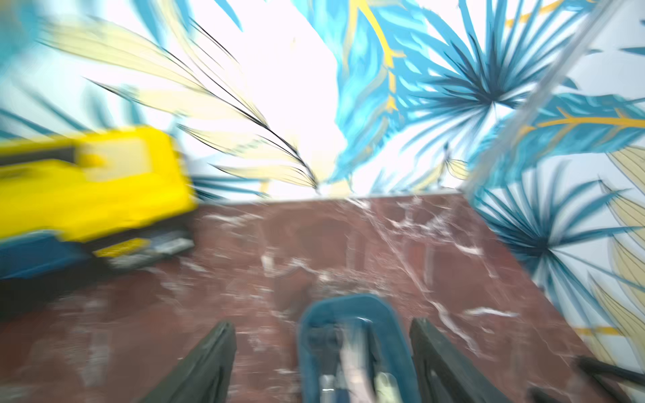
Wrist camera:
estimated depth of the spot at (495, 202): 71 centimetres
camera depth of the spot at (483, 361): 41 centimetres
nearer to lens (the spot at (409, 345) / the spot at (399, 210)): The spot at (409, 345)
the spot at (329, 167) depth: 59 centimetres
